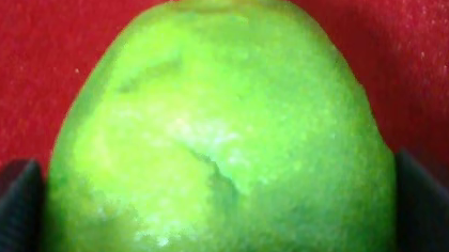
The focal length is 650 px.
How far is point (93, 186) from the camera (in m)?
0.096
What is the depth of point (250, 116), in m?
0.095
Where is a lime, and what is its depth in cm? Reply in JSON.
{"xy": [219, 151], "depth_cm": 9.3}
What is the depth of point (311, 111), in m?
0.098
